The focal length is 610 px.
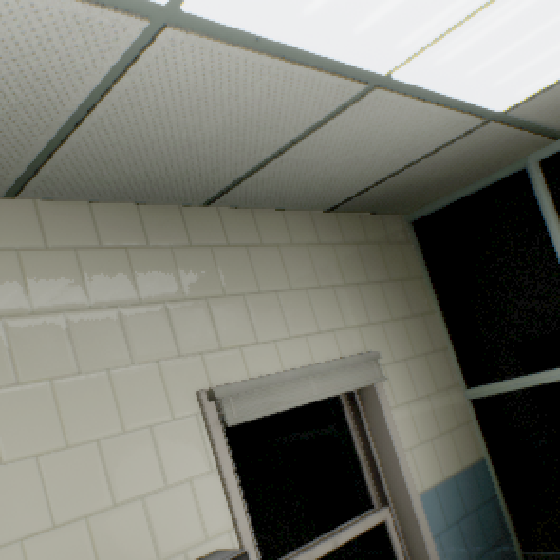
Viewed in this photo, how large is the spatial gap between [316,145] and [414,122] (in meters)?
0.45

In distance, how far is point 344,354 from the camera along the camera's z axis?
3.41 m

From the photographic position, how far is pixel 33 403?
76.9 inches

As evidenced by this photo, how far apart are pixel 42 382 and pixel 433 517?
96.6 inches

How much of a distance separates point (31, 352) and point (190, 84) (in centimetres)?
103

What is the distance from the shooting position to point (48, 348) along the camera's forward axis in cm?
208

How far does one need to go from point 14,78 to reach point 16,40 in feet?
0.47

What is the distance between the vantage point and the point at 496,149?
12.0ft

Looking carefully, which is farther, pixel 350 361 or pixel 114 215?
pixel 350 361

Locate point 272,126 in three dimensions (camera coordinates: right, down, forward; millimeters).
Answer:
(-50, -552, 2385)

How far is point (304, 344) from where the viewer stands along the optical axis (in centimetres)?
318

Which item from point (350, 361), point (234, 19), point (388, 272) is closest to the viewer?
point (234, 19)

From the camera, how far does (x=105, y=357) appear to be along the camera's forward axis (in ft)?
7.36

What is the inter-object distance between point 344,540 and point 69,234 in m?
2.02

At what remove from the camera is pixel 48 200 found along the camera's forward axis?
7.60ft

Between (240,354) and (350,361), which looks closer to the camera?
(240,354)

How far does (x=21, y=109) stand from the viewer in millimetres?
1693

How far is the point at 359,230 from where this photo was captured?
3976 mm

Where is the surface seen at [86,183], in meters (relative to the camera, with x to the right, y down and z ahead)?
(-0.74, -0.36, 2.27)

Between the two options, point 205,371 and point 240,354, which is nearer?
point 205,371

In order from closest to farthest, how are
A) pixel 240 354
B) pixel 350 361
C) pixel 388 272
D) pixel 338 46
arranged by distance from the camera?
pixel 338 46 → pixel 240 354 → pixel 350 361 → pixel 388 272

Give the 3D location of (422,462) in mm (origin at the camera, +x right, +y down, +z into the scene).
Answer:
(798, 1072, 3596)

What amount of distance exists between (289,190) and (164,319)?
100 cm
